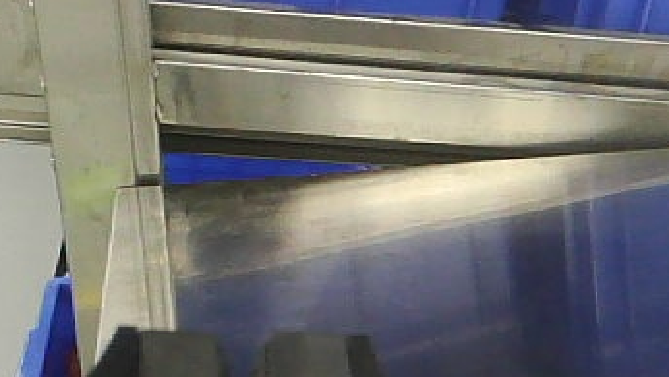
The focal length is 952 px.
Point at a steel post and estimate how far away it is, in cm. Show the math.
Location: (82, 1)
Opposite edges: (42, 70), (152, 55)
Apparent span = sqrt((152 - 42)**2 + (70 - 55)**2) = 111 px
Physical span ~ 6.2 cm
Depth = focal length * physical span / apparent span = 952 * 6.2 / 111 = 53.2 cm
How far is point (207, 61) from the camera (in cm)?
55.3
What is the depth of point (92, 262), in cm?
57.8
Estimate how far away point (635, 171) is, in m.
0.546
